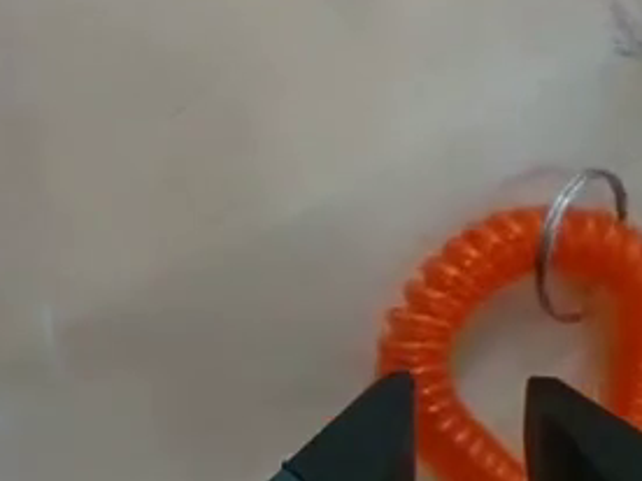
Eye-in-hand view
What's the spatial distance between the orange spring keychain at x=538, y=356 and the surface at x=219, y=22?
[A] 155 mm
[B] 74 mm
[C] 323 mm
B
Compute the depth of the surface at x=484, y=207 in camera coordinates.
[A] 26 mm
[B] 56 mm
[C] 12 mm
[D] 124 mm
D
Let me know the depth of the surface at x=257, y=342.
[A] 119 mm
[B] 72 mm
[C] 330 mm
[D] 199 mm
A
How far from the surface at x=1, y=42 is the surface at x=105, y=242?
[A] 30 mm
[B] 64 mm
A
